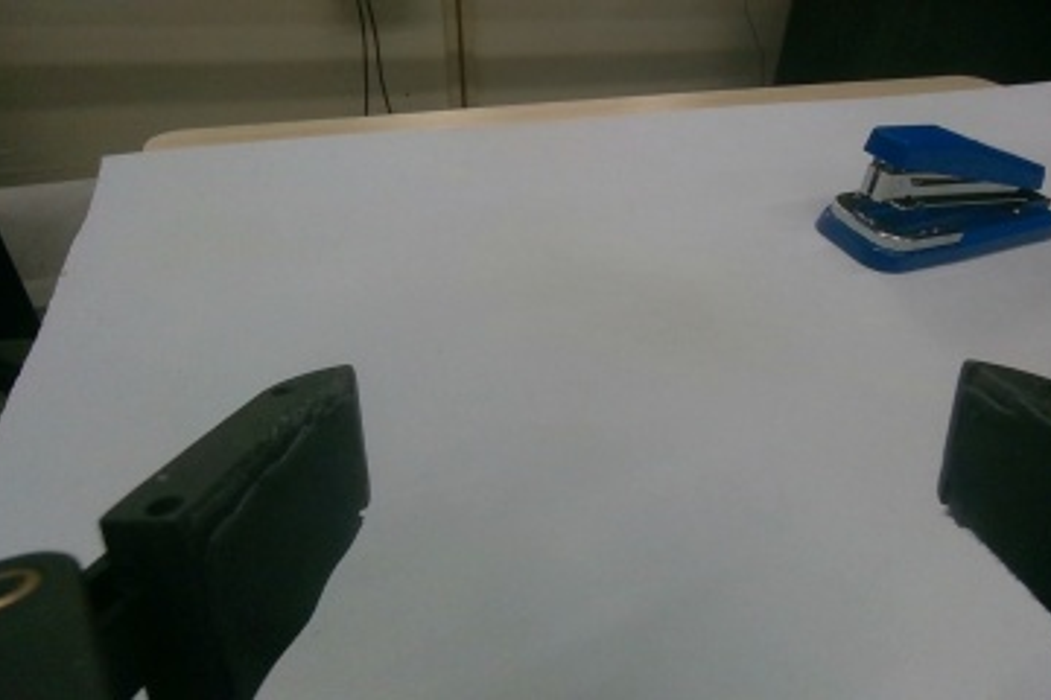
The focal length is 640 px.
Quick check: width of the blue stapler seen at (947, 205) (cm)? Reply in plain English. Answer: From the image, the width of the blue stapler seen at (947, 205) is estimated at 6.5 cm.
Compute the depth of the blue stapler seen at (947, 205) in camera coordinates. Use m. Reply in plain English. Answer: The estimated depth of the blue stapler seen at (947, 205) from the camera is 0.317 m.
